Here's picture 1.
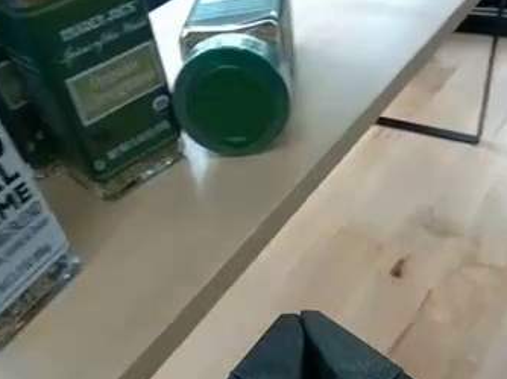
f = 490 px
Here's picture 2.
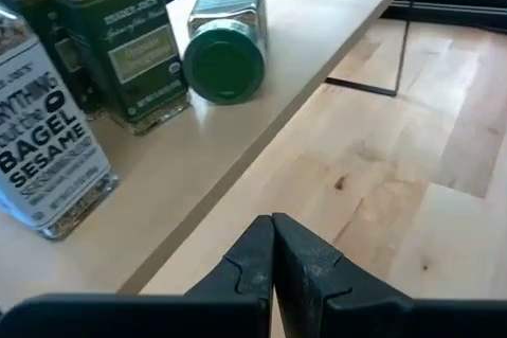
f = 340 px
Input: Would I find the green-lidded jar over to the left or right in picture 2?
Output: left
